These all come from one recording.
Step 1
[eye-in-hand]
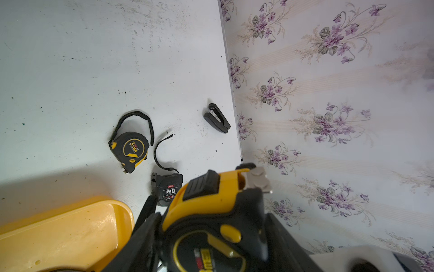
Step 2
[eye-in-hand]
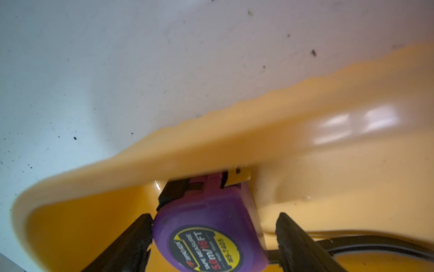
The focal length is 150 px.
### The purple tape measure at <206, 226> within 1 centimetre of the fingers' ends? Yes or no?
no

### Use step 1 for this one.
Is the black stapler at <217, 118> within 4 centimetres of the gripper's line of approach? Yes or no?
no

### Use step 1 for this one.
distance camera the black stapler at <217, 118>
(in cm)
49.0 centimetres

